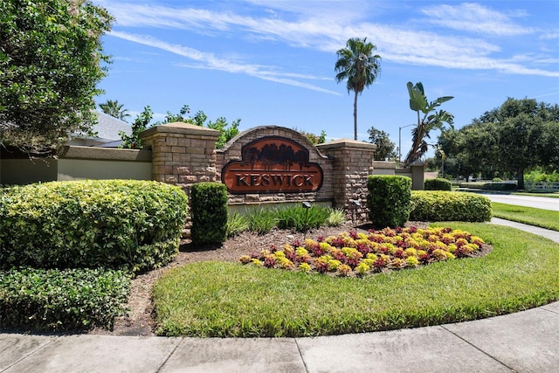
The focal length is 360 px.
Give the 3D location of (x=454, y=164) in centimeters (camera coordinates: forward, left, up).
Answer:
(6538, -3163, 394)

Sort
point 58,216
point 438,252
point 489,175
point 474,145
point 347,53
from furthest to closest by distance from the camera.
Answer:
1. point 489,175
2. point 474,145
3. point 347,53
4. point 438,252
5. point 58,216

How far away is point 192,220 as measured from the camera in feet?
22.7

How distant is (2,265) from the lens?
15.1 ft

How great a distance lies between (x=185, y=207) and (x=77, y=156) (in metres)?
2.40

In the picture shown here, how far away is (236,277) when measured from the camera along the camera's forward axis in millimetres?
4777

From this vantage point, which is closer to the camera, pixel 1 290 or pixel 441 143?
pixel 1 290

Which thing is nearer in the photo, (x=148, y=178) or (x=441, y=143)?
(x=148, y=178)

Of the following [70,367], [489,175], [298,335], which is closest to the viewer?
[70,367]

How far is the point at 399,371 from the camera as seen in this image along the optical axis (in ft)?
9.31

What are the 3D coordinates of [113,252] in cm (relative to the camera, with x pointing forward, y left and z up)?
(488, 224, -89)

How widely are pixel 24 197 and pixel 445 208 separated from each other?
415 inches

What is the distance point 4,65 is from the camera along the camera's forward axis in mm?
5227

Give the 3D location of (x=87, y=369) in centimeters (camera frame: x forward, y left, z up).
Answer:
(286, 152, -144)

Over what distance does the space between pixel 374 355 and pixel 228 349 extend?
4.13 feet

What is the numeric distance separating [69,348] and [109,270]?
4.74ft

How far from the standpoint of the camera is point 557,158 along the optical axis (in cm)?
3500

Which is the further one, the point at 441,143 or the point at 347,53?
the point at 441,143

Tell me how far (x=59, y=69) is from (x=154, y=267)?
352 cm

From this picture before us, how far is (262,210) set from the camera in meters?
8.57

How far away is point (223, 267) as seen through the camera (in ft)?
17.3

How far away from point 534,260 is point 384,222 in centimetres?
376

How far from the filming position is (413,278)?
4910mm
